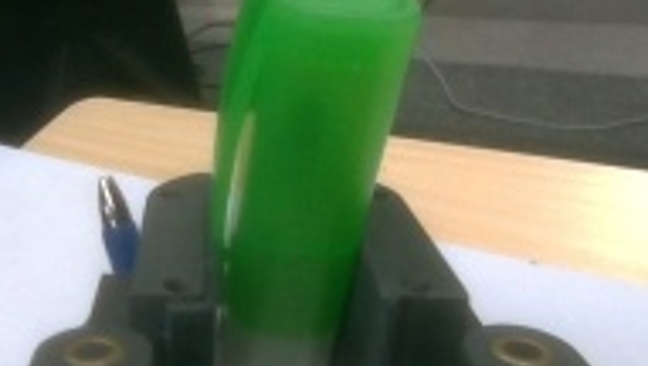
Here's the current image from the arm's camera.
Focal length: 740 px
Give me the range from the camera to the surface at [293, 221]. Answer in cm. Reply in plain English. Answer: The depth of the surface at [293, 221] is 8.1 cm.
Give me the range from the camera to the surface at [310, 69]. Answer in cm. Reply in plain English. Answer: The depth of the surface at [310, 69] is 7.2 cm.
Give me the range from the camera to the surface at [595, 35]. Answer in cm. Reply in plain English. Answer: The depth of the surface at [595, 35] is 173.3 cm.
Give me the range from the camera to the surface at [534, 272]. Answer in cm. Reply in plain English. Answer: The depth of the surface at [534, 272] is 34.1 cm.
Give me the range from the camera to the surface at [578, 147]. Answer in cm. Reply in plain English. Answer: The depth of the surface at [578, 147] is 145.7 cm.
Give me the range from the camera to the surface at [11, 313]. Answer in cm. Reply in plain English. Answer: The depth of the surface at [11, 313] is 37.7 cm.
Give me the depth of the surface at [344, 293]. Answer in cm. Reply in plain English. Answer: Along the camera's viewing axis, the surface at [344, 293] is 8.7 cm out.
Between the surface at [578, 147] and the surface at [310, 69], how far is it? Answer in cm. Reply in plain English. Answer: The distance from the surface at [310, 69] to the surface at [578, 147] is 146.2 cm.
